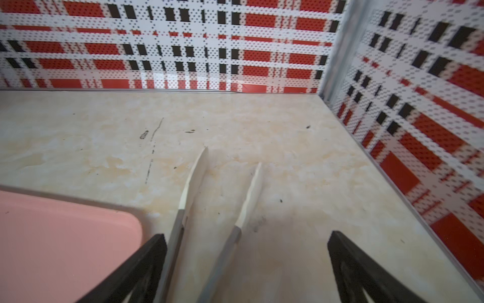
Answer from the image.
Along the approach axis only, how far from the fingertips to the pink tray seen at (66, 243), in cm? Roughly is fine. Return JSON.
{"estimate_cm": 5}
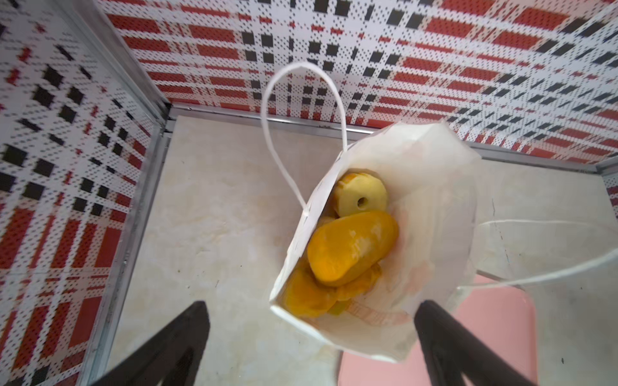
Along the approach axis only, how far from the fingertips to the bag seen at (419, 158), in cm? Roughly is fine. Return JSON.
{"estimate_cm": 21}
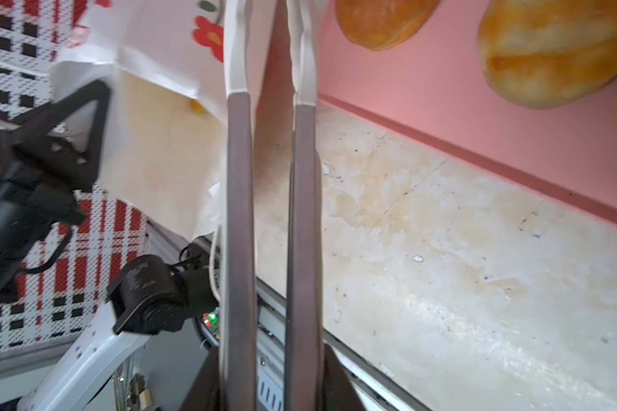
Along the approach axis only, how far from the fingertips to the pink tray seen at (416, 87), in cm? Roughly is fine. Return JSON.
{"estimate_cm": 21}
